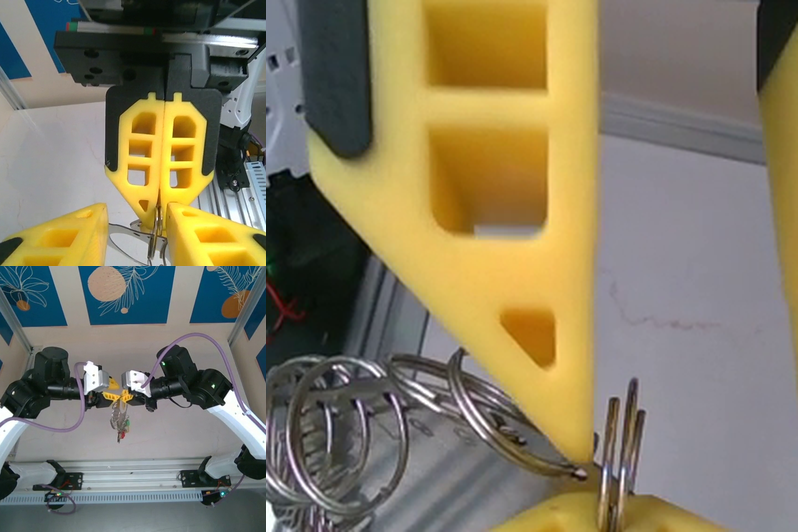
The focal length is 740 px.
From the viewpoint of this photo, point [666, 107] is 79.4cm away.
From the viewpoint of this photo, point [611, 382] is 55.3cm away.
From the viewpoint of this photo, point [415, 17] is 6.3cm away.
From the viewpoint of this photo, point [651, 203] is 66.0cm away.
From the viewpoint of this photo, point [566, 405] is 6.8cm away.
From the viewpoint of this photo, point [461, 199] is 7.5cm away.
